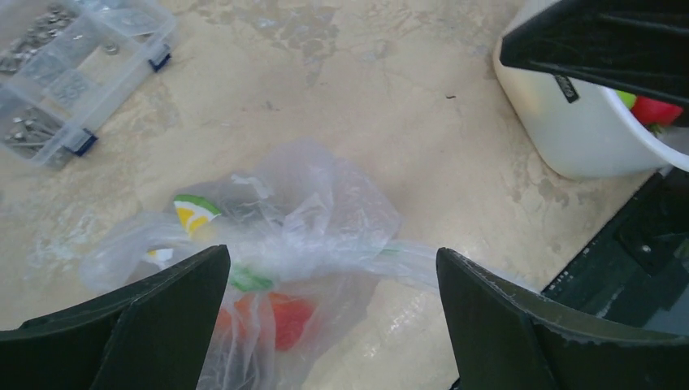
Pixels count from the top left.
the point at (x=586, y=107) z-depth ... 13.7 in
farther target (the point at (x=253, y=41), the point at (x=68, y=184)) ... the point at (x=253, y=41)
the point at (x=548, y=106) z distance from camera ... 15.6 in
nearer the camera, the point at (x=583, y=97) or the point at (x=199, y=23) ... the point at (x=583, y=97)
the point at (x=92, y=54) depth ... 14.0 in
